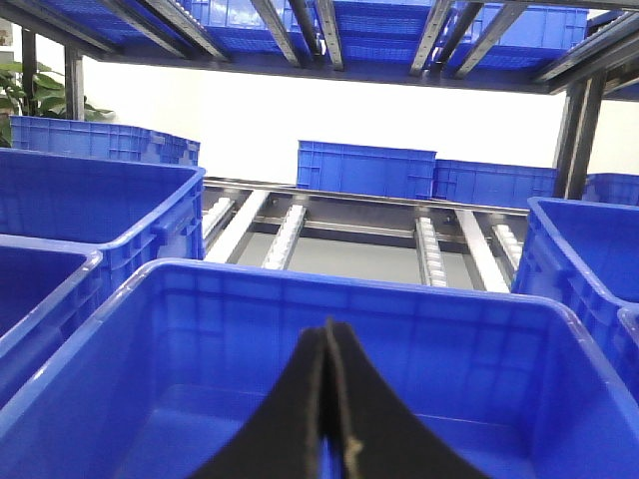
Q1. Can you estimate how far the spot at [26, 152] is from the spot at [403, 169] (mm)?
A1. 958

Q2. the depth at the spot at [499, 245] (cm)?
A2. 104.7

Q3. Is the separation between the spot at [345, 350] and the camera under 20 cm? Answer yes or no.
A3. yes

